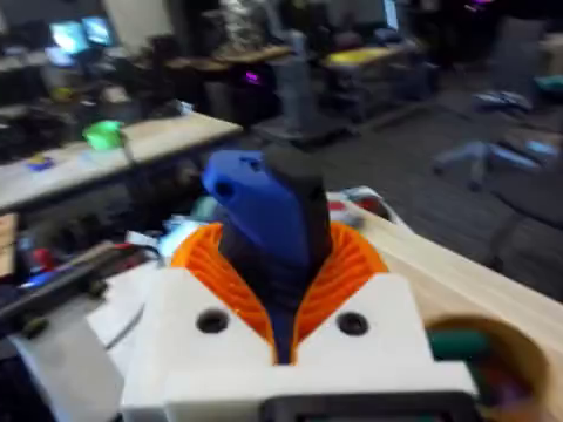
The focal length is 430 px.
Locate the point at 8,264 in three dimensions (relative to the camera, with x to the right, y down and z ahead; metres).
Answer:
(-0.857, 0.168, 1.326)

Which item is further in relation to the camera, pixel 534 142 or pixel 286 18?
pixel 286 18

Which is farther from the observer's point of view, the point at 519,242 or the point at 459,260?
the point at 519,242

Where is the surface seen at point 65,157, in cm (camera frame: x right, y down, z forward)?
(-116.0, -28.7, 226.2)

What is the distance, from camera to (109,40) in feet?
14.425

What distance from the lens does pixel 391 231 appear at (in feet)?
3.004

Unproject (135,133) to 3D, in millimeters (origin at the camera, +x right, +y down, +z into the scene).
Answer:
(-903, -483, 2619)

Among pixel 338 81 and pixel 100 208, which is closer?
pixel 100 208

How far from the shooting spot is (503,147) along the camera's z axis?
3.119 m

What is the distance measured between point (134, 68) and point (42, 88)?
3.011 ft

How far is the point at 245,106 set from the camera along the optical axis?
4680 mm

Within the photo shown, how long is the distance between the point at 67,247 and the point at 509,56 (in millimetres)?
3449

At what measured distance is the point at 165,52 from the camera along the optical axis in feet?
15.450

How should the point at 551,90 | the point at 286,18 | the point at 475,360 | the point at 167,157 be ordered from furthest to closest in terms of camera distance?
the point at 286,18 > the point at 551,90 > the point at 167,157 > the point at 475,360

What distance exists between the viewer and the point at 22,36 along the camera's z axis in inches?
158.21

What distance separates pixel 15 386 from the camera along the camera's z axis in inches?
13.69

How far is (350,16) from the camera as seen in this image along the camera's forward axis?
498.6cm

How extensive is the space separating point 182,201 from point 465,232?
5.429 ft

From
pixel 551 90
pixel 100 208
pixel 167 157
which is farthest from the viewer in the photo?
pixel 551 90

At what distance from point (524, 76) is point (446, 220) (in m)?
1.596

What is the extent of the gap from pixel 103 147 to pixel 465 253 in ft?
6.558

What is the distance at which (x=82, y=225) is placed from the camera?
2.374 metres

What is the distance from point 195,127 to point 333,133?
2065mm
